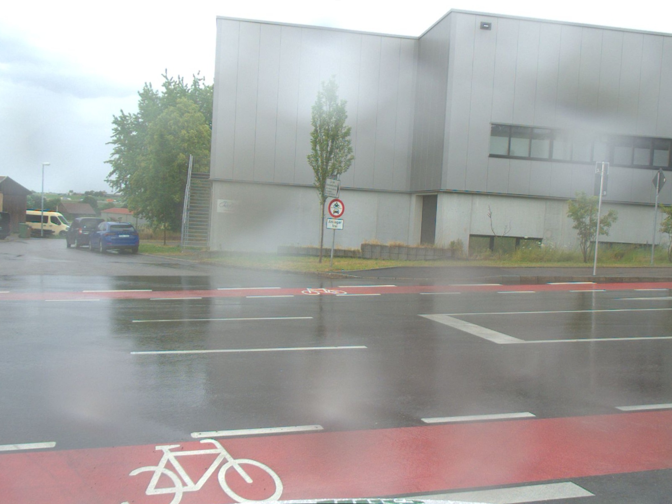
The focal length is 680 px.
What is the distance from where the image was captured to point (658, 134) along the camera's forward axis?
102 ft

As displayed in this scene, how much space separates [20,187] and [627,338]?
59.3 metres

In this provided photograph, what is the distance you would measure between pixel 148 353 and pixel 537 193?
25.1m

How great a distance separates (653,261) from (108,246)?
23830 mm

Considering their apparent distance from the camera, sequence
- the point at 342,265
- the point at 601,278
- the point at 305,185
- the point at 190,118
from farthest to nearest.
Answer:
the point at 190,118 → the point at 305,185 → the point at 342,265 → the point at 601,278

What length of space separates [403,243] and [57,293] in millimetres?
17153

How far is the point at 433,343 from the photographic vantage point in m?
9.50

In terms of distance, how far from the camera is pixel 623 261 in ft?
82.3

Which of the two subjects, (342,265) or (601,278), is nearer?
(601,278)

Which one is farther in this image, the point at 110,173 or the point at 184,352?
the point at 110,173

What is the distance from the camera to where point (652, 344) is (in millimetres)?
9817

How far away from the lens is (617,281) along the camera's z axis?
64.0 ft

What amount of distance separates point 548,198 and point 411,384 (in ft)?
83.3

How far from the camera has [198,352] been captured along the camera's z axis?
837 cm

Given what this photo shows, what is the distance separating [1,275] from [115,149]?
204ft

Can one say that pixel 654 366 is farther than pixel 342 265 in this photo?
No

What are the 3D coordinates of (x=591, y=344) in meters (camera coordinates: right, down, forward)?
(3.66, 1.26, 9.74)

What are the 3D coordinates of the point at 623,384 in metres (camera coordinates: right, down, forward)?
(3.09, 1.36, 7.28)

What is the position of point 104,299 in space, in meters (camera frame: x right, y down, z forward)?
(-4.71, 0.91, 13.81)

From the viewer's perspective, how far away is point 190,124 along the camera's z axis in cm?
5995

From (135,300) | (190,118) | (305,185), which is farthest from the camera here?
(190,118)

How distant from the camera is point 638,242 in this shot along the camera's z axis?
104 feet

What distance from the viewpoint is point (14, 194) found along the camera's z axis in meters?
58.8
